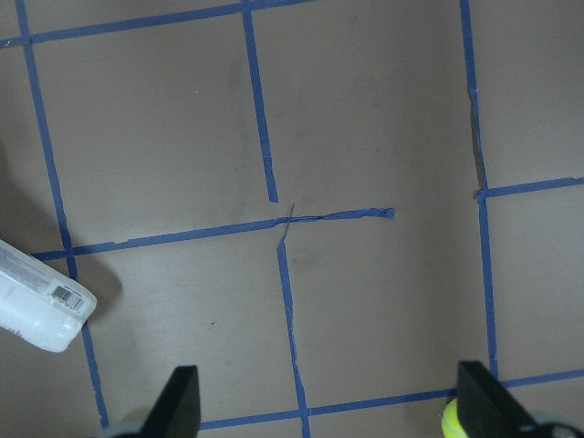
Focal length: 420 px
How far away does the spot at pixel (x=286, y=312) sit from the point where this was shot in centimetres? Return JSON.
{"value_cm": 50.1}

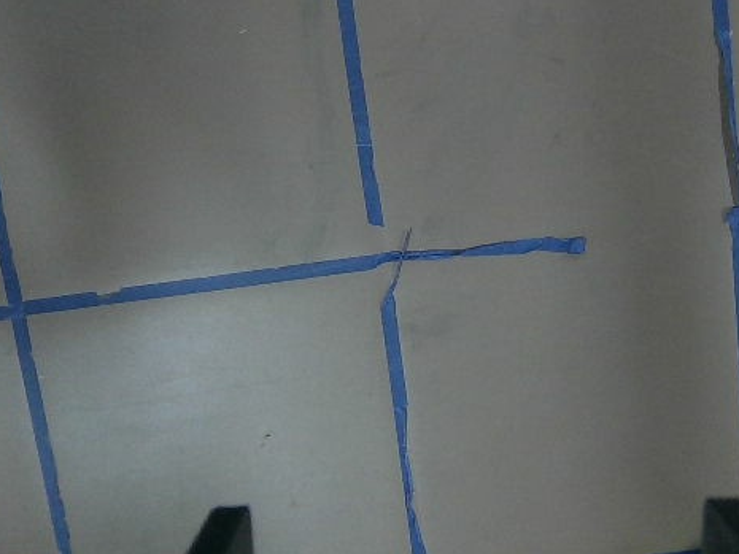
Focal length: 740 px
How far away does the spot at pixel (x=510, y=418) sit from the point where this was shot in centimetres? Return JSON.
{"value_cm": 50.1}

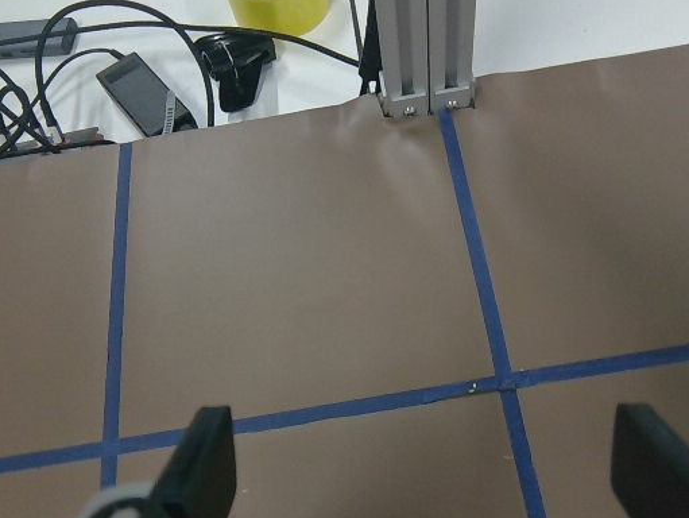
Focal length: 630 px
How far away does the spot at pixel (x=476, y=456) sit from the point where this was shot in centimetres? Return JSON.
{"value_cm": 35.7}

